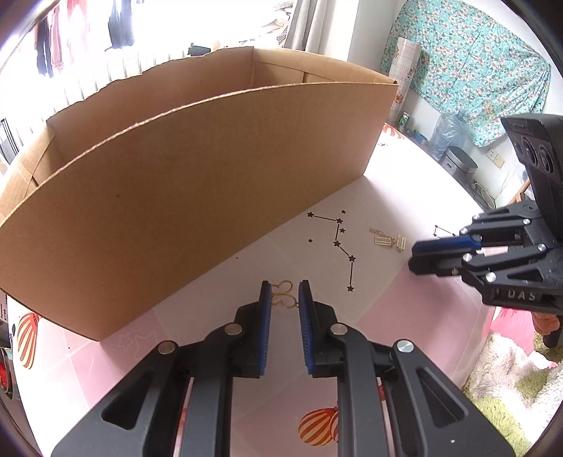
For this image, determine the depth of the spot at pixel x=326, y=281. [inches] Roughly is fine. Roughly 6 inches.
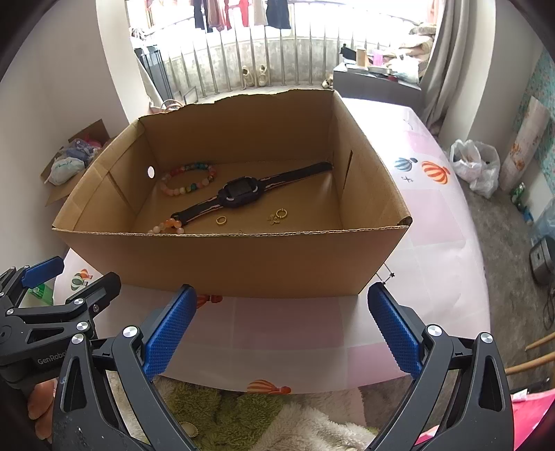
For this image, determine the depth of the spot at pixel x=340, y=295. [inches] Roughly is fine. Roughly 7 inches.
